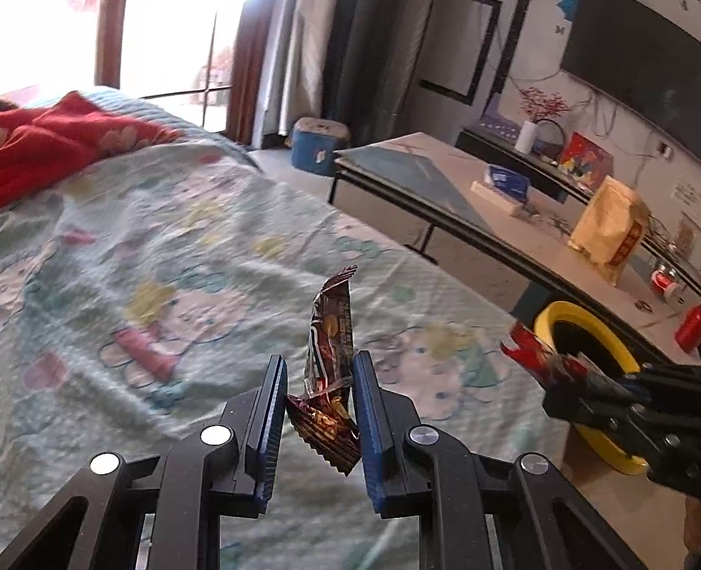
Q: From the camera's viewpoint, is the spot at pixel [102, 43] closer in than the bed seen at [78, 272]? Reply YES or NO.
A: NO
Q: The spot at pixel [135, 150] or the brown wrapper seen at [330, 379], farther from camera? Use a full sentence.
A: Measured from the camera, the farther of the spot at pixel [135, 150] and the brown wrapper seen at [330, 379] is the spot at pixel [135, 150].
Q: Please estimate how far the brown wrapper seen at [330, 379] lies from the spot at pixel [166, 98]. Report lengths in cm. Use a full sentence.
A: distance from the brown wrapper seen at [330, 379] to the spot at pixel [166, 98] is roughly 191.5 cm
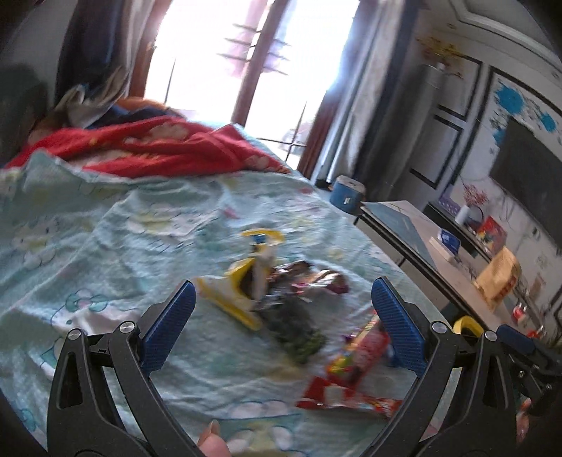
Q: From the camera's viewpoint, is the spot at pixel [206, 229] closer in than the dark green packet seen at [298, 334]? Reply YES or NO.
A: NO
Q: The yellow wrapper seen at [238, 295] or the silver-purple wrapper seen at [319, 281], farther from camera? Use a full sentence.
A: Measured from the camera, the farther of the yellow wrapper seen at [238, 295] and the silver-purple wrapper seen at [319, 281] is the silver-purple wrapper.
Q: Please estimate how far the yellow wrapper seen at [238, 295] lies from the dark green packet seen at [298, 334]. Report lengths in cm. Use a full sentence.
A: distance from the yellow wrapper seen at [238, 295] to the dark green packet seen at [298, 334] is roughly 6.7 cm
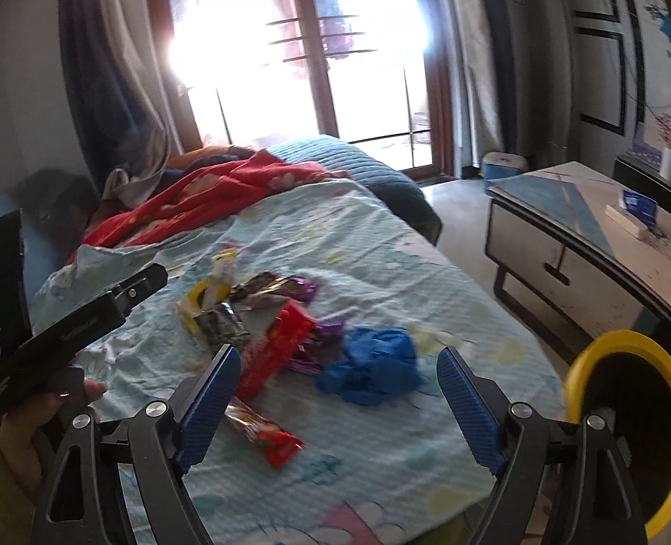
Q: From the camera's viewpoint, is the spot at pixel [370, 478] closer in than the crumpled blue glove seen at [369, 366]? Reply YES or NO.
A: YES
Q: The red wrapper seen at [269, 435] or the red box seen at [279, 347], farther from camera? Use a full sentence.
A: Measured from the camera, the farther of the red wrapper seen at [269, 435] and the red box seen at [279, 347] is the red box.
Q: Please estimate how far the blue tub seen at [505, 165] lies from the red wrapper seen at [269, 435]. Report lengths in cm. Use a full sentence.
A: distance from the blue tub seen at [505, 165] to the red wrapper seen at [269, 435] is roughly 182.0 cm
